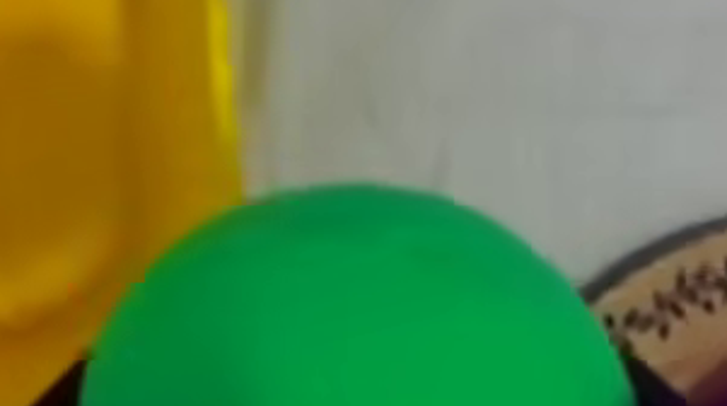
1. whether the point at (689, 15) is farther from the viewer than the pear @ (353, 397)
Yes.
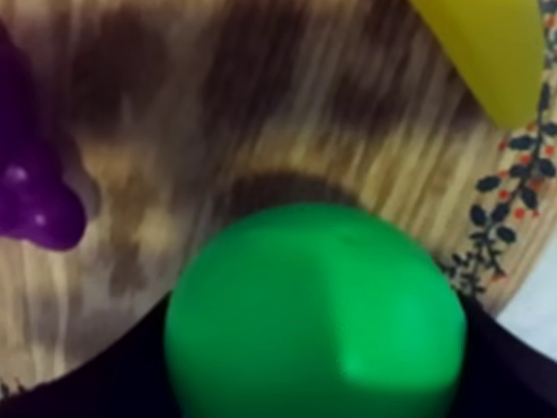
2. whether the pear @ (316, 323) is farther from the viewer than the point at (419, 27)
No.
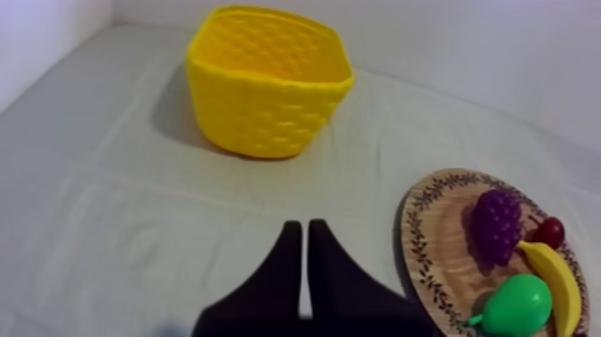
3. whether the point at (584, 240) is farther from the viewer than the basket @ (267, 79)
Yes.
